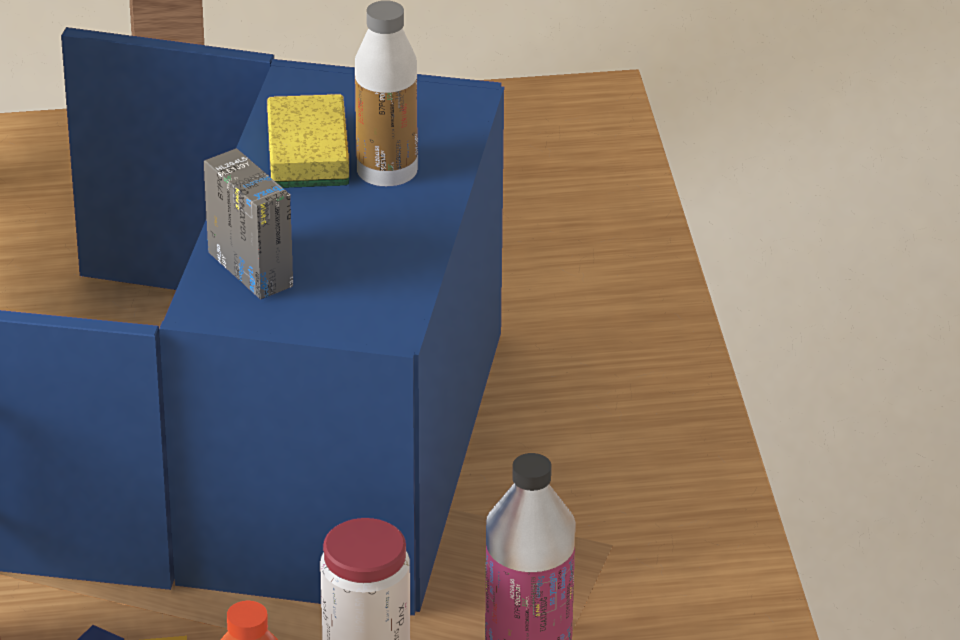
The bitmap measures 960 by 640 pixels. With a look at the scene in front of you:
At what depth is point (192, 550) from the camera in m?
2.826

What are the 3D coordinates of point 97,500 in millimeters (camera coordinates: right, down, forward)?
(-307, 145, 2798)

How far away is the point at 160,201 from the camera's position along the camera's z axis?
10.225 ft

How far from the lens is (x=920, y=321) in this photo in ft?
14.692

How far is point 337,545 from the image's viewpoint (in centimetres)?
267.2

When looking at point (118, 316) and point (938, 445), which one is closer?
point (118, 316)

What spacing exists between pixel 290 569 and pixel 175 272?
1.437ft

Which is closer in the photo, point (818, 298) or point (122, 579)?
point (122, 579)

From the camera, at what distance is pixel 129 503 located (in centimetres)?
279.5

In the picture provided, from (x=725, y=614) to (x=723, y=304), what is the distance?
1.698m

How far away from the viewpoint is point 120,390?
2.726 metres

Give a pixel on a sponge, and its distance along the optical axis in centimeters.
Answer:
(308,141), 285.4 centimeters

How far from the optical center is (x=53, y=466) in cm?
278.4

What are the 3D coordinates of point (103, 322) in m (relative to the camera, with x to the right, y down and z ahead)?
(-0.292, 0.002, 2.701)

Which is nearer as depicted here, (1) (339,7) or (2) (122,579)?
(2) (122,579)

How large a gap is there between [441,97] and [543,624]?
0.492 meters

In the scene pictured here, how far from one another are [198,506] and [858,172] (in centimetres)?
211.6

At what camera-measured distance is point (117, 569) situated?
284.0 centimetres
